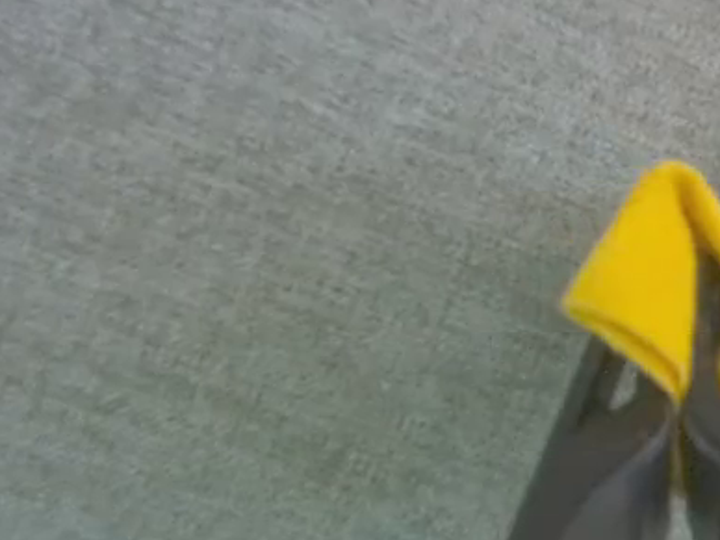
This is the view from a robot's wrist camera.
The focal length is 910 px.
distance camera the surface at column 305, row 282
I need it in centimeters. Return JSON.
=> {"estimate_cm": 12.0}
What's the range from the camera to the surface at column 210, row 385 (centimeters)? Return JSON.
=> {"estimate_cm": 12.2}
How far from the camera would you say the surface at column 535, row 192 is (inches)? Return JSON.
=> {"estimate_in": 4.6}
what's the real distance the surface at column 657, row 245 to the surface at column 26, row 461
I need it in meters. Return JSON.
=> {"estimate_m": 0.081}
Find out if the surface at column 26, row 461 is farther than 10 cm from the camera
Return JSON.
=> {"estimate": true}
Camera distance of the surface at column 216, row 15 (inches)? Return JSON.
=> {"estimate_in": 4.7}
